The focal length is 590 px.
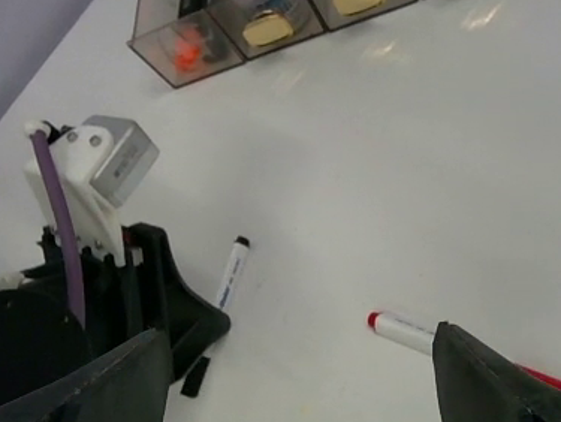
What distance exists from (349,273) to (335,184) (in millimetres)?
72

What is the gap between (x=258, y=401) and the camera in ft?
1.268

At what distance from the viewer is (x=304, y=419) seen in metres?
0.366

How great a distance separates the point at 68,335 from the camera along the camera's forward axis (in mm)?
244

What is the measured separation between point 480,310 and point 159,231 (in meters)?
0.194

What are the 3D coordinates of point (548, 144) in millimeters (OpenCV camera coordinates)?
(170, -43, 369)

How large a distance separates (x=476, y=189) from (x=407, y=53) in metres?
0.134

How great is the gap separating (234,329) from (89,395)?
32.7cm

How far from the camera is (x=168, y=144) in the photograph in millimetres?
540

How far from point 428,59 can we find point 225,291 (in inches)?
9.02

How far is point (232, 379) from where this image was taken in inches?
15.90

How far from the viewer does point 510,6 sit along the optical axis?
1.410 feet

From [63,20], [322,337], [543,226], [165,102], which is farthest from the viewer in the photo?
[63,20]

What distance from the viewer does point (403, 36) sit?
46.7 cm

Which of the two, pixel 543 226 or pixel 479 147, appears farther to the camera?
pixel 479 147

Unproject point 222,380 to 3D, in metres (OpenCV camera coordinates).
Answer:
(-0.041, 0.118, 0.407)

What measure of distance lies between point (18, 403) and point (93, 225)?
0.224 m

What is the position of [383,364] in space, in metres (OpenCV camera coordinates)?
(0.064, 0.095, 0.357)

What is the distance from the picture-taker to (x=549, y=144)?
1.210 ft

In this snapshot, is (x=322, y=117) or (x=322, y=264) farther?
(x=322, y=117)

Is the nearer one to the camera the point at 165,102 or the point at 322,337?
the point at 322,337

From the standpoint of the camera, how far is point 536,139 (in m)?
0.375

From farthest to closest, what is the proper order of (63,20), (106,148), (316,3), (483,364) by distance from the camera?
(63,20), (316,3), (106,148), (483,364)
